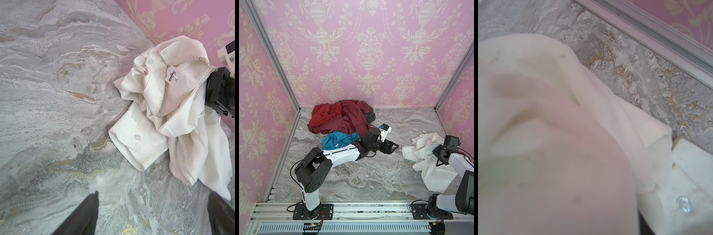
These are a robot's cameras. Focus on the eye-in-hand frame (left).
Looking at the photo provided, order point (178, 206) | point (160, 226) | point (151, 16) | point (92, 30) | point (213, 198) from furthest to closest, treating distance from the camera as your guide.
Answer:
point (151, 16) → point (92, 30) → point (178, 206) → point (160, 226) → point (213, 198)

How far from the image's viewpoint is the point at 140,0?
50.9cm

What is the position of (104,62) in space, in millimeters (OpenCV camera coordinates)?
(-26, -117, 357)

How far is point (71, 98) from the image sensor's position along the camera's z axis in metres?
0.288

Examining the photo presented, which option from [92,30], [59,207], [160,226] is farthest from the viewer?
[92,30]

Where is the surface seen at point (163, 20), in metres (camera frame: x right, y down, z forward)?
(0.156, -0.308, 0.486)

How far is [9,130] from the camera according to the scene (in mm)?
237

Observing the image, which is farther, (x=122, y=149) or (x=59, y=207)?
(x=122, y=149)

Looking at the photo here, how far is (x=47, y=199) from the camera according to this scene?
0.703ft

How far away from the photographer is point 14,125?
241 mm

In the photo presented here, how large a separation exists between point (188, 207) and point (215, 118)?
16.9 cm

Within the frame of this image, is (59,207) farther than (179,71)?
No

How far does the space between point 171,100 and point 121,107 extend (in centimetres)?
10.1

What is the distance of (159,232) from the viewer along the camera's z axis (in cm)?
23.4

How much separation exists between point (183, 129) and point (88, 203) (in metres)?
0.205

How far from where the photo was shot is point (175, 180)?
0.930ft

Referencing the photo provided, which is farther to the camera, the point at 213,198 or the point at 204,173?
the point at 204,173

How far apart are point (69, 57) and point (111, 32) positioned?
16.0cm

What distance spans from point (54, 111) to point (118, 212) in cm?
17.3

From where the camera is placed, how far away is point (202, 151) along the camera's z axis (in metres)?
0.253

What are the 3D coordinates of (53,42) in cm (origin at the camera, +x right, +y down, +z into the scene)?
(-11.9, -13.6, 33.0)

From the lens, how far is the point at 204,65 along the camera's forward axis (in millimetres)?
255
